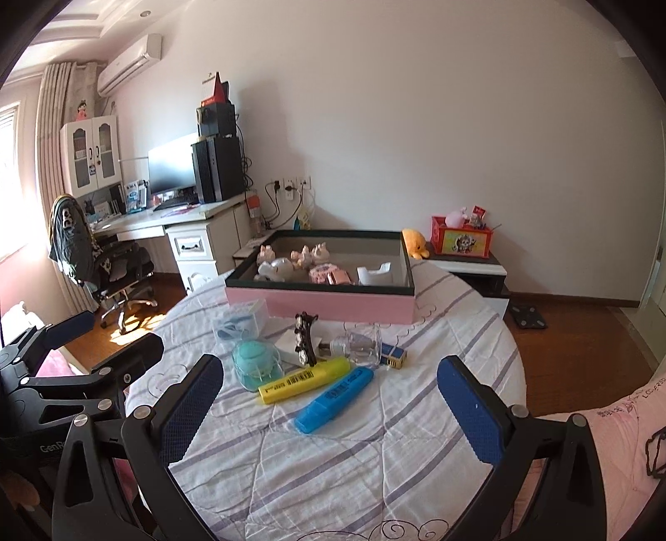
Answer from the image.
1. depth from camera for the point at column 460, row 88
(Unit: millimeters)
Maybe 989 mm.
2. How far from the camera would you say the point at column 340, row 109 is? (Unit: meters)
1.206 m.
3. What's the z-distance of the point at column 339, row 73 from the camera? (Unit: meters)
It's roughly 1.091 m from the lens.
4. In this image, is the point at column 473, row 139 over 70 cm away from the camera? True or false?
True
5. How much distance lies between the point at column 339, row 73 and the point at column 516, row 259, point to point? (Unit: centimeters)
roughly 161.8 cm
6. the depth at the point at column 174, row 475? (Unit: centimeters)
About 15.6 cm from the camera.
